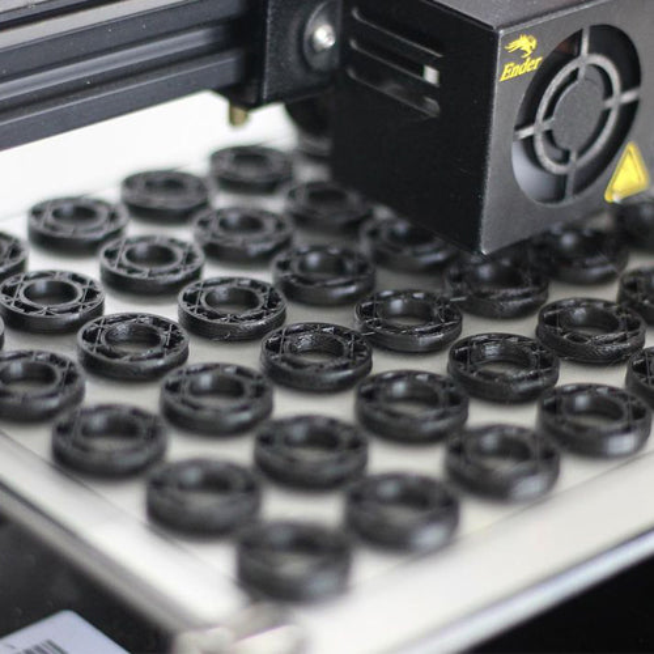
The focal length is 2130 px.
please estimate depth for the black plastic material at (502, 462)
The black plastic material at (502, 462) sits 38.1 cm from the camera.
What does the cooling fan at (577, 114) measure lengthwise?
The length of the cooling fan at (577, 114) is about 3.8 cm.
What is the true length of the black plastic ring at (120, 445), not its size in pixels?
The length of the black plastic ring at (120, 445) is about 2.0 cm.
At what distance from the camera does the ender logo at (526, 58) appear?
From the viewpoint of this photo, the ender logo at (526, 58) is 41.2 cm away.
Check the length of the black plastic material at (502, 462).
Measured end to end, the black plastic material at (502, 462) is approximately 2.0 cm.
